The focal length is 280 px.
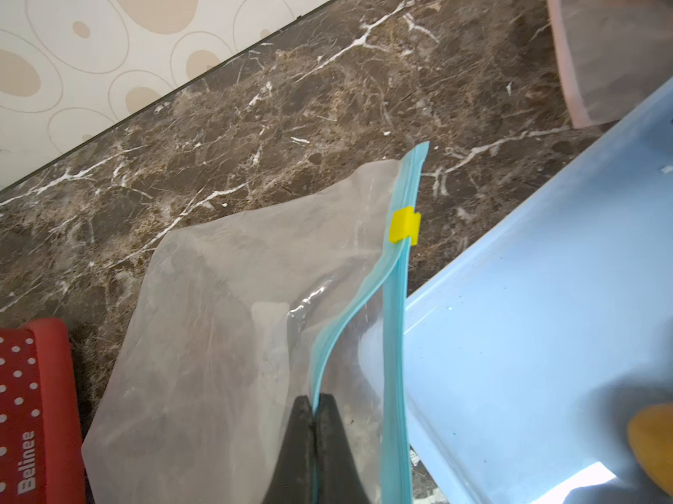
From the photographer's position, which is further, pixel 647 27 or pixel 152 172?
pixel 152 172

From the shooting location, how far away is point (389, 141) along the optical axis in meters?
0.326

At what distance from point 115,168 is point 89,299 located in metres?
0.180

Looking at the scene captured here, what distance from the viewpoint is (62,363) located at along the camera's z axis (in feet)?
0.883

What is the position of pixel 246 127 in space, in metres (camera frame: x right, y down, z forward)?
(-0.122, -0.156, 0.368)

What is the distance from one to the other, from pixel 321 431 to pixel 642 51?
1.297 feet

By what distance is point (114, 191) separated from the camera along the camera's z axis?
36.9 centimetres

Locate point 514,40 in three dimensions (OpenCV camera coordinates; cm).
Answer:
(20.3, -22.9, 34.3)

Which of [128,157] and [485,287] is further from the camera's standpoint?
[128,157]

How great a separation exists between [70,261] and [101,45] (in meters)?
0.281

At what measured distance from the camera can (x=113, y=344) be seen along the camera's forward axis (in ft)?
0.970

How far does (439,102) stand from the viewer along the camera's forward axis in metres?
0.333

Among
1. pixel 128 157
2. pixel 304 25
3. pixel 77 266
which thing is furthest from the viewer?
pixel 304 25

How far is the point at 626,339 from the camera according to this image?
9.26 inches

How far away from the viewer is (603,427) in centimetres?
22.0

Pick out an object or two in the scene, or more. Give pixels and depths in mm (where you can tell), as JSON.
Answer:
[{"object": "yellow slider", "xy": [405, 225], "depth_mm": 121}, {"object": "clear zipper bag", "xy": [218, 326]}]

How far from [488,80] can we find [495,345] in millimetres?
270

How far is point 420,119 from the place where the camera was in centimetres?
32.9
